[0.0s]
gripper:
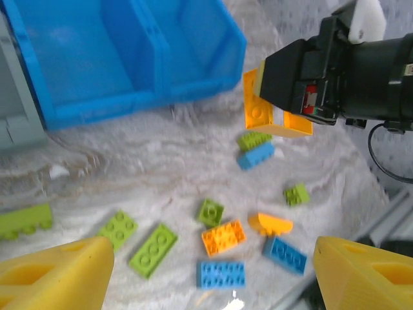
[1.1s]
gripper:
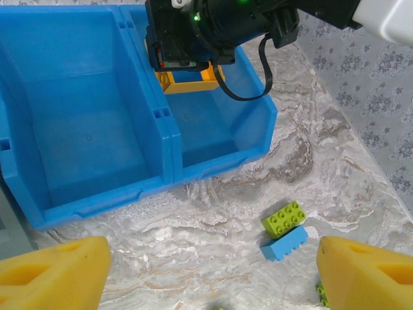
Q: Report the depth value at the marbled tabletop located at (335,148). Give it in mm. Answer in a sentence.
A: I'd estimate 499 millimetres.
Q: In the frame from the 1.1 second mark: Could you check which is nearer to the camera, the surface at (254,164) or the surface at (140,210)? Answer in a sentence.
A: The surface at (140,210) is closer.
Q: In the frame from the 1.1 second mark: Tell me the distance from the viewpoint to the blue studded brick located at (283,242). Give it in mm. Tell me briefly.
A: About 349 millimetres.
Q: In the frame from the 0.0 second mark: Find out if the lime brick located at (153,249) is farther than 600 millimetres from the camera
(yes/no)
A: No.
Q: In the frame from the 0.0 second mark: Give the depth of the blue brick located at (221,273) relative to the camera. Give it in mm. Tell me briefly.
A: Estimated at 331 millimetres.
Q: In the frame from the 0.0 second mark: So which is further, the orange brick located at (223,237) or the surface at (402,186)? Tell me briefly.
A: The surface at (402,186).
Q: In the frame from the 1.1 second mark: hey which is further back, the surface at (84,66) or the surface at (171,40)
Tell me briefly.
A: Probably the surface at (84,66).
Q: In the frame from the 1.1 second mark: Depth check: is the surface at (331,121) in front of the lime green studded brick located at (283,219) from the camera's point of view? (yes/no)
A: No.
